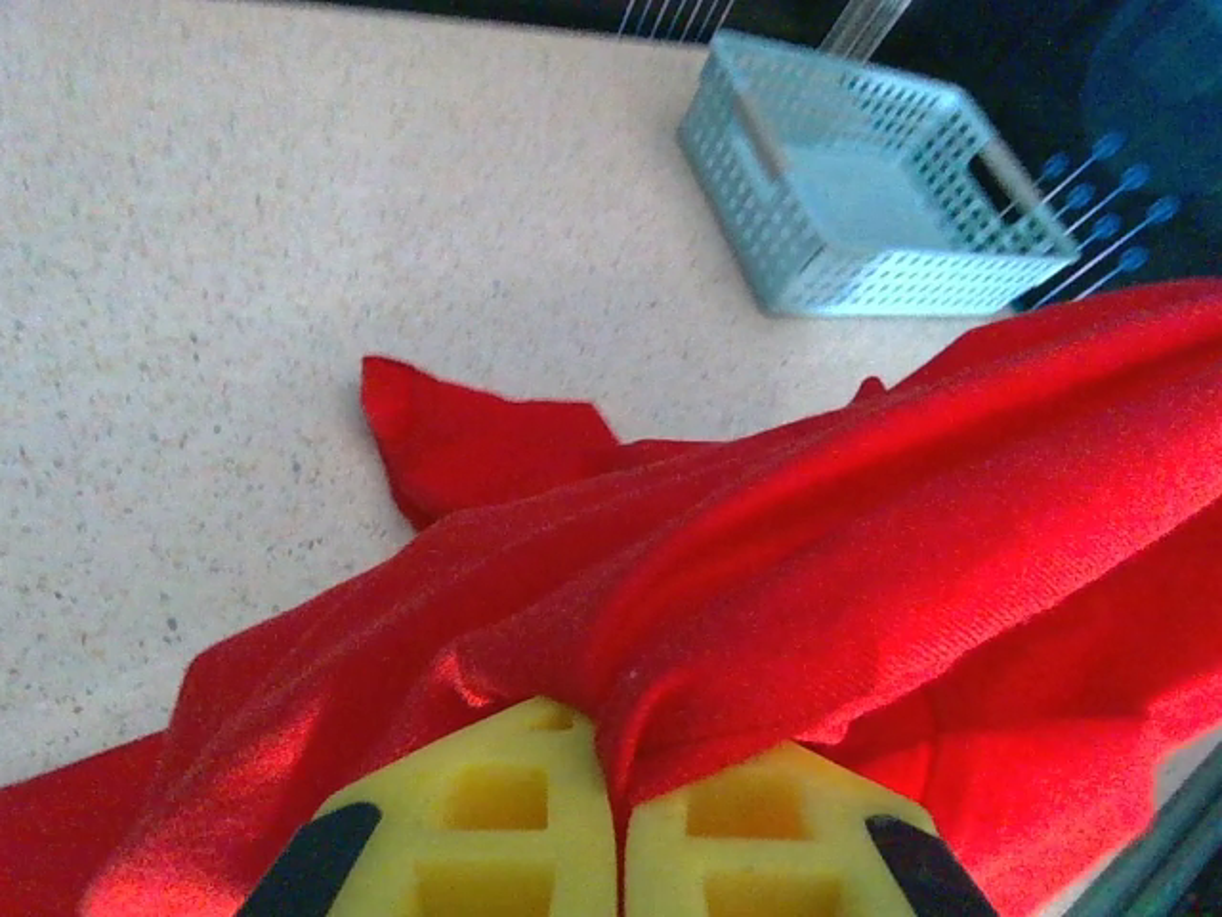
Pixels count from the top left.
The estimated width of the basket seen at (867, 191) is 328 mm.
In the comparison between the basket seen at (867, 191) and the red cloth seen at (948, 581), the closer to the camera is the red cloth.
